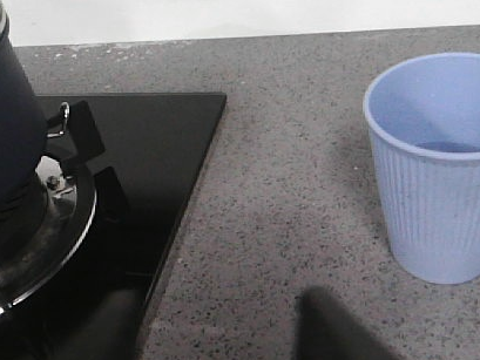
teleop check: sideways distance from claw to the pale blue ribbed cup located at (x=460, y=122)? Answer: right by 12.8 centimetres
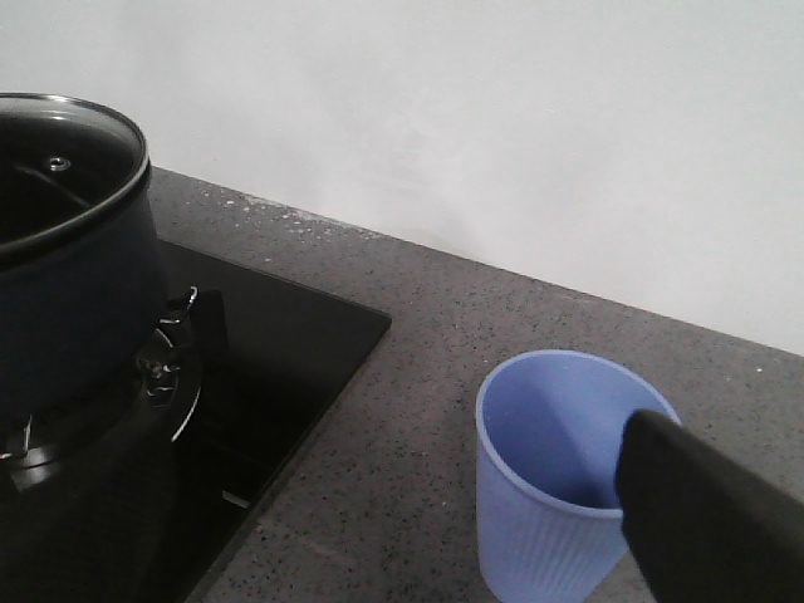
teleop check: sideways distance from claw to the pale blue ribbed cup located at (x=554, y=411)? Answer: right by 7.0 centimetres
